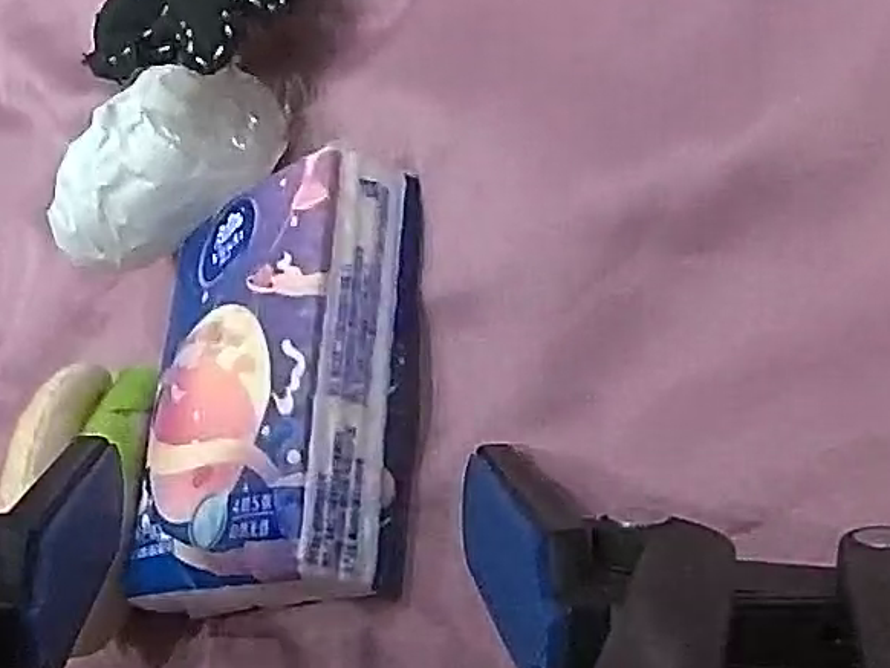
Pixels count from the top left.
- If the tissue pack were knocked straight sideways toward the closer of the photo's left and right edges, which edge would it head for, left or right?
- Left
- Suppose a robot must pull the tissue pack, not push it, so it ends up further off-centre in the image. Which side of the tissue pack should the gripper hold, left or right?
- Left
